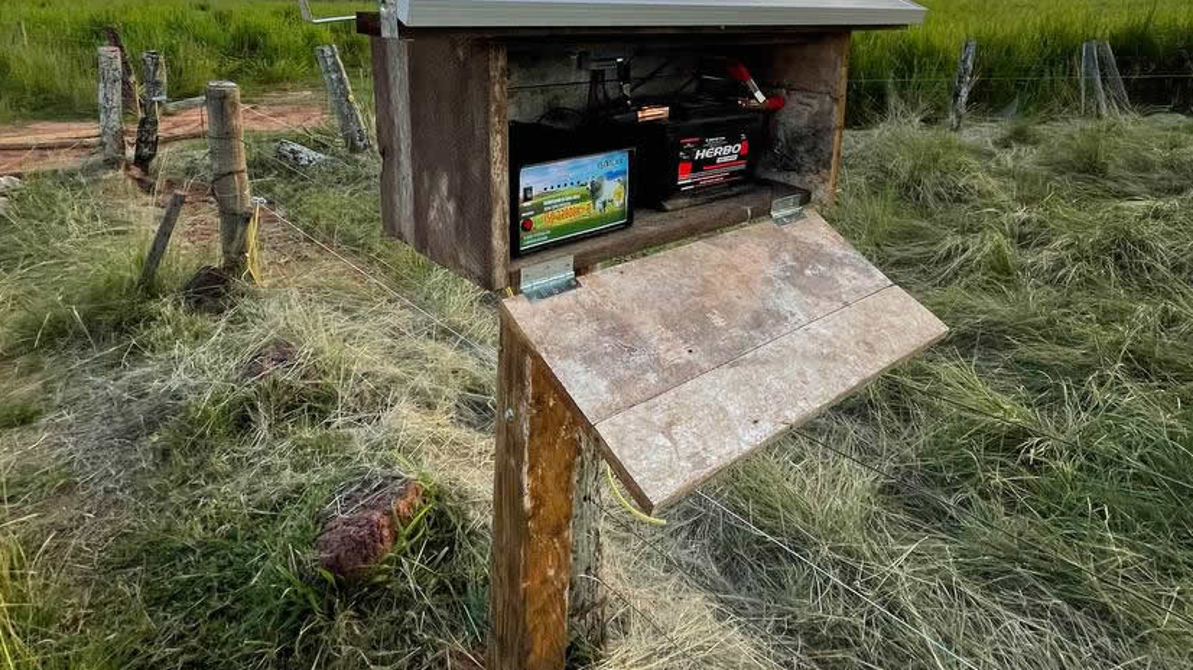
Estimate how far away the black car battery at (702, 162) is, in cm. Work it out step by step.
Edge pixels: (635, 156), (761, 156)
Actual span ≈ 27.7 cm
Apparent span = 761 − 635 = 126 px
Focal length ≈ 790 px
Distance from the camera = focal length × actual span / apparent span = 790 × 27.7 / 126 = 173.7 cm
